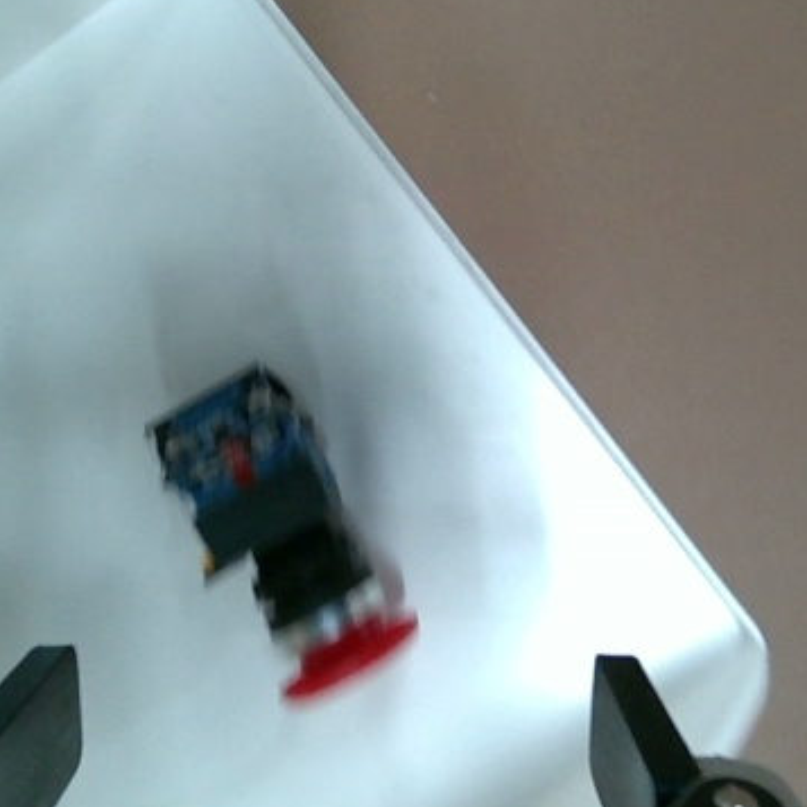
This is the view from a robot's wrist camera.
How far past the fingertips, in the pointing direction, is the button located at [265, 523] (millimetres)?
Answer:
53 mm
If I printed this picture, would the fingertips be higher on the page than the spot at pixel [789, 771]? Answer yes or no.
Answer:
yes
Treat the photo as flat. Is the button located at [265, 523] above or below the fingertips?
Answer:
above
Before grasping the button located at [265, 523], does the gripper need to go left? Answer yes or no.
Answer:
yes
